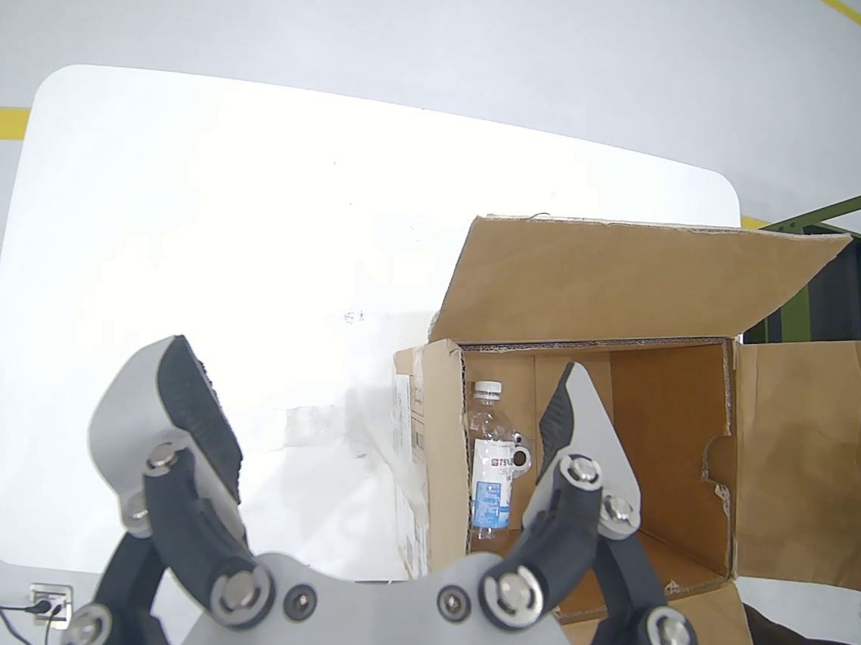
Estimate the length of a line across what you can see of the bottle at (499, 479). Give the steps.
Physical size ≈ 18.2 cm
Endpoints: (496, 382), (502, 539)
Size in the image = √((502 - 496)² + (539 - 382)²) = 157 px
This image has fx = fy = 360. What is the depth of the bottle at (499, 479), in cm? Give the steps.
Depth = focal length × physical size / size in the image = 360 × 18.2 / 157 = 41.7 cm
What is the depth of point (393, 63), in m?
1.081
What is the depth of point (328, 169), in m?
0.442
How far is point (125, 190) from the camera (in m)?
0.405
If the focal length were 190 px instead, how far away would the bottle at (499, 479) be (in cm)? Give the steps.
Depth = focal length × physical size / size in the image = 190 × 18.2 / 157 = 22.0 cm
